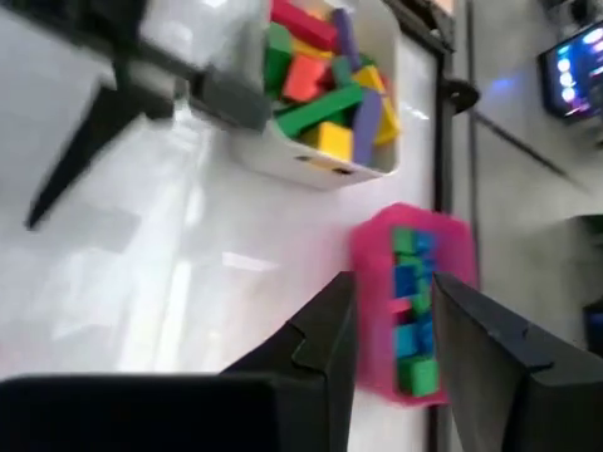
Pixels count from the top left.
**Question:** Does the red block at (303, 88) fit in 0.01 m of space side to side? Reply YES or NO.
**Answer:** NO

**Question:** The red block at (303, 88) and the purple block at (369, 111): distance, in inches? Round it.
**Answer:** ~3 in

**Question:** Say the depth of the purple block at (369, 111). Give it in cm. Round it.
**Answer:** ~36 cm

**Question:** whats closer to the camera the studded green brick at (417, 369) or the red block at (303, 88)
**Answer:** the red block

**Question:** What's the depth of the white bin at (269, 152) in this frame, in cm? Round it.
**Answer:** ~33 cm

